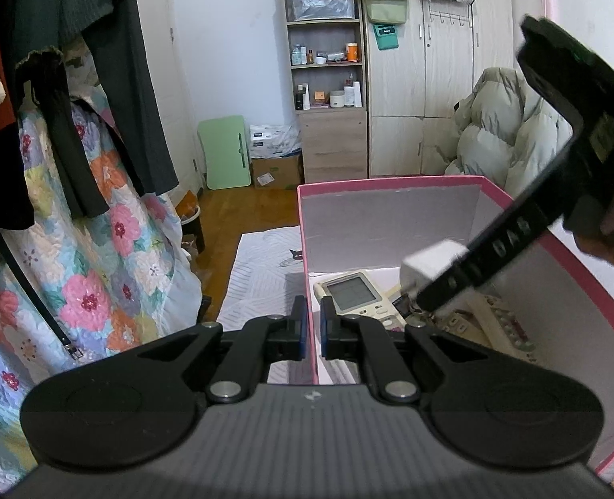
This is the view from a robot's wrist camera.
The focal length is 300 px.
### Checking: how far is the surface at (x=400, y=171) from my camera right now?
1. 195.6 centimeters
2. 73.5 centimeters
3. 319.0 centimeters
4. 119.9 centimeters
1.

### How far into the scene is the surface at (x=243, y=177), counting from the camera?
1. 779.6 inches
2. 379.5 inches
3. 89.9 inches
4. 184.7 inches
3.

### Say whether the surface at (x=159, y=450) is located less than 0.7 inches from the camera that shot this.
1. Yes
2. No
2.

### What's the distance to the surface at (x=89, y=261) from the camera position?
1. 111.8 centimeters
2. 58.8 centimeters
2.

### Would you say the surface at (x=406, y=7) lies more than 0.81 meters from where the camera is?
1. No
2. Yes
2.

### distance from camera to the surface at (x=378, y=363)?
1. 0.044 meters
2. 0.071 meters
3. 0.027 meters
2.

